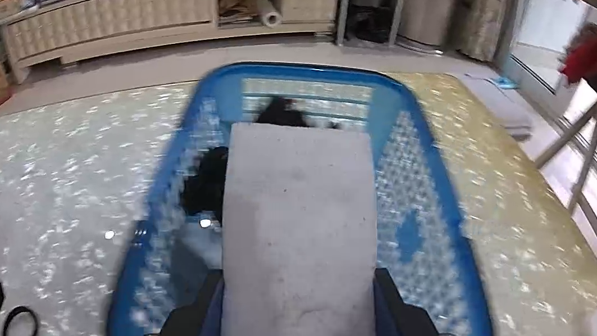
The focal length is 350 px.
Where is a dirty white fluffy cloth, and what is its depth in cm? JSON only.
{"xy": [301, 208], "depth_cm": 11.9}
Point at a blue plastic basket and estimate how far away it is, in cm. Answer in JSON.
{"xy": [423, 246], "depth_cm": 22.0}
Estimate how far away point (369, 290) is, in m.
0.108
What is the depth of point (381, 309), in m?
0.098
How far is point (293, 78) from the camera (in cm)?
28.9
